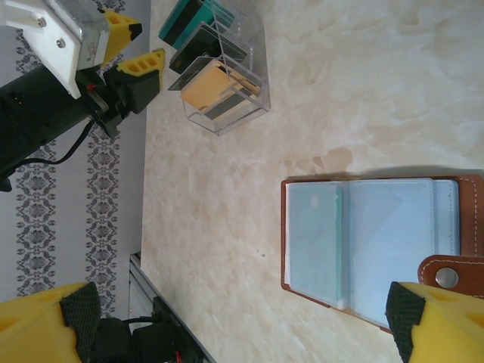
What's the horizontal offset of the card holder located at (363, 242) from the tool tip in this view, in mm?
Right 84 mm
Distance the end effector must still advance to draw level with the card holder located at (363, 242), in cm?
9.9 cm
